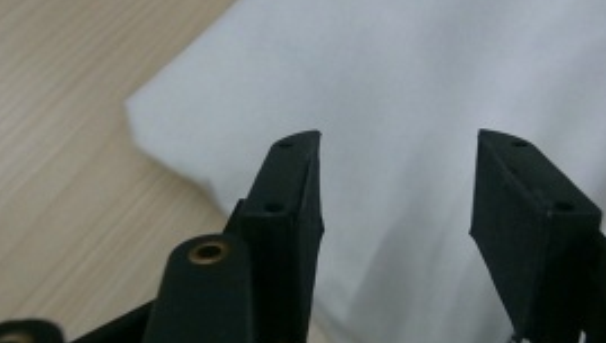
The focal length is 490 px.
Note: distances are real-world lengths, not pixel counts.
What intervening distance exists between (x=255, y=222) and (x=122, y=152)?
0.14 meters

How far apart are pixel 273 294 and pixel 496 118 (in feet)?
0.39

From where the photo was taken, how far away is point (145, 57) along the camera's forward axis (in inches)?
8.84

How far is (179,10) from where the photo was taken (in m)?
0.24

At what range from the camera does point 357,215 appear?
0.523 feet

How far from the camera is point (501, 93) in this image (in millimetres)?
170

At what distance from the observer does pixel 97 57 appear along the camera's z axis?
0.23 metres

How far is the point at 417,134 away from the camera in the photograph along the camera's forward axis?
6.68 inches

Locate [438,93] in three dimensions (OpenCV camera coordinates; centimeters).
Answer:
(5.0, -2.9, 17.7)

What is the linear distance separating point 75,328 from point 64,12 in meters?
0.16

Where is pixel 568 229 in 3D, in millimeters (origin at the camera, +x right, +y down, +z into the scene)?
(38, 8, 67)

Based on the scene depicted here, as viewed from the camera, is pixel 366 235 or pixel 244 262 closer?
pixel 244 262

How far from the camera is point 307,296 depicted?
0.279 ft

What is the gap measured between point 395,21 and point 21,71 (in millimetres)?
173

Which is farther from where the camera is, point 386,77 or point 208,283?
point 386,77

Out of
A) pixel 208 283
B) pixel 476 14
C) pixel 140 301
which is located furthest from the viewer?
pixel 476 14

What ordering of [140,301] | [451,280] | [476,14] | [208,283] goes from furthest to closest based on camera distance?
1. [476,14]
2. [140,301]
3. [451,280]
4. [208,283]

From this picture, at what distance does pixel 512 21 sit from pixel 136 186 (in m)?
0.16

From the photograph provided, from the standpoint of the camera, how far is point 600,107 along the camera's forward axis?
0.16 meters

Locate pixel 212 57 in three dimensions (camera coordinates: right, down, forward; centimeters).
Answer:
(-3.8, -4.8, 21.0)

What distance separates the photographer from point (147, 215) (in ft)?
0.60

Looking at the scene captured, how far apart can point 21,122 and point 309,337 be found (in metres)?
0.16

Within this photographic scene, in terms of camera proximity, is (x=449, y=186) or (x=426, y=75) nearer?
(x=449, y=186)
